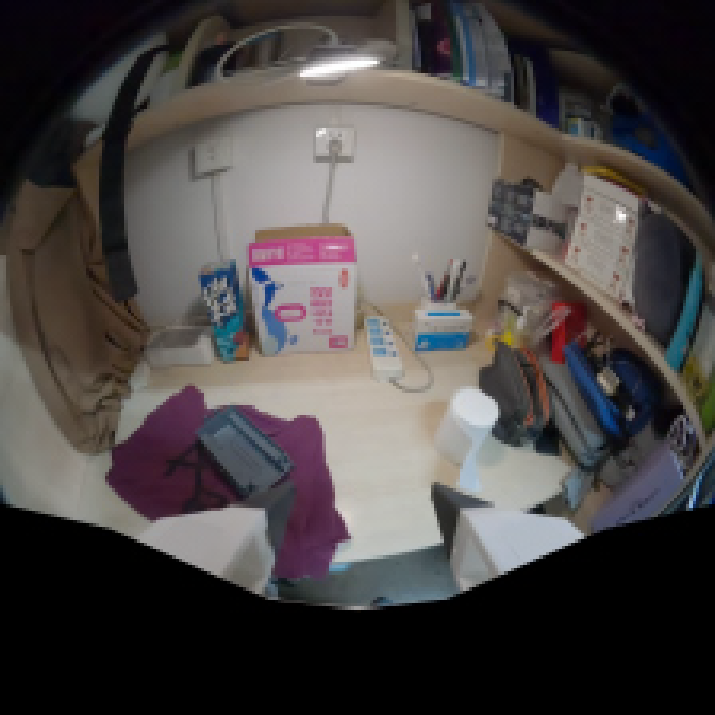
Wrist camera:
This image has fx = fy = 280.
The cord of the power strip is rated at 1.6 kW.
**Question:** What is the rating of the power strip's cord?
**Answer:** 1.6 kW

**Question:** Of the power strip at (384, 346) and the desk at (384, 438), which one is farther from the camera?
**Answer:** Probably the power strip.

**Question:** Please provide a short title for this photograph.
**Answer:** Cluttered Desk Beneath Shelves

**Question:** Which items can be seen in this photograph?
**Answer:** A purple cloth, a dark rectangular tray, a white paper roll, a pink and white box, a power strip, pens in a holder, pouches and shelves of belongings are visible.

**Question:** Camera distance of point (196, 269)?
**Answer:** 25.1 inches from the camera.

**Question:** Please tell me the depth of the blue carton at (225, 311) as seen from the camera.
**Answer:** The blue carton at (225, 311) sits about 21.2 inches away.

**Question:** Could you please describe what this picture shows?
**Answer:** A wide-angle view shows a pale desk holding a purple cloth with a dark tray on it, a roll of white paper and various boxes and pouches, with shelves above and to the right.

